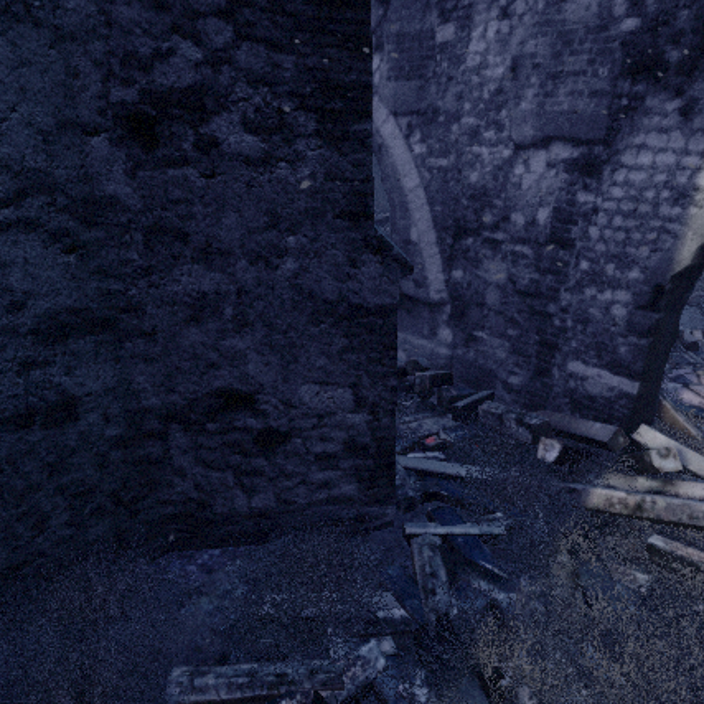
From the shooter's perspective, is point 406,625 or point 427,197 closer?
point 406,625

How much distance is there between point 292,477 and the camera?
3.89 meters

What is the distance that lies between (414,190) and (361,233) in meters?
2.99

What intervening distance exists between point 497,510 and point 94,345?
3153 mm

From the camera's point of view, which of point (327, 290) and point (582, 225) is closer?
point (327, 290)

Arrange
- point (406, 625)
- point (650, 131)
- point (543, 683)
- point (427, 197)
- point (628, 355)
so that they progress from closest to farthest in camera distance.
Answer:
point (543, 683)
point (406, 625)
point (650, 131)
point (628, 355)
point (427, 197)

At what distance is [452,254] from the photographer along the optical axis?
19.3 ft

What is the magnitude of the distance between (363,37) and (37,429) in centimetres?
280

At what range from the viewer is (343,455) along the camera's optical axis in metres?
3.87

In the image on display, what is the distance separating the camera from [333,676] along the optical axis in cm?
273

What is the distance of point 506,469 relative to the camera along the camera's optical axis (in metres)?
4.58

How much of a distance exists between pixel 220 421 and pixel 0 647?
1669 mm

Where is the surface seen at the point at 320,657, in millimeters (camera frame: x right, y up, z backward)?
(-178, -1777, -2924)

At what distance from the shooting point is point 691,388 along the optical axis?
6595 mm

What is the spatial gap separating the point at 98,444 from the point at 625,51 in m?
4.77

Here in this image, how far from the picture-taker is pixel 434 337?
21.0 ft

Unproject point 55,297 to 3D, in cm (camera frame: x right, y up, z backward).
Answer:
(-158, 27, -312)

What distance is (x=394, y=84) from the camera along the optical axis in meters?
5.98

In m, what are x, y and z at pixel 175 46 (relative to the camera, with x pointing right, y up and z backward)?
(-0.85, 1.49, -2.95)

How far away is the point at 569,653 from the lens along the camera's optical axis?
282 cm

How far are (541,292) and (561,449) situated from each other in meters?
1.65

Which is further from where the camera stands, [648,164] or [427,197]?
[427,197]

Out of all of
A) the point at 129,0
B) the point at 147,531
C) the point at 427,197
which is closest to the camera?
the point at 129,0
